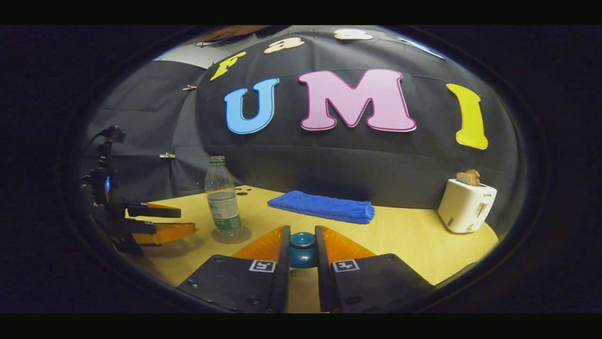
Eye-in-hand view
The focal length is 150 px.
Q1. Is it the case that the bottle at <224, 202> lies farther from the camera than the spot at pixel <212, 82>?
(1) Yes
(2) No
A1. (2) No

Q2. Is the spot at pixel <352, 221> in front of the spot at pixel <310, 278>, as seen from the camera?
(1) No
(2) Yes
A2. (1) No

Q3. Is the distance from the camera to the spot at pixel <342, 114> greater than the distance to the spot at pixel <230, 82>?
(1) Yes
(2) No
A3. (2) No

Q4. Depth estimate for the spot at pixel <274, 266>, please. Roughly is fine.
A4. 7 cm

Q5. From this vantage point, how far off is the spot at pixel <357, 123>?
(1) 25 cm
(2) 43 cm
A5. (2) 43 cm

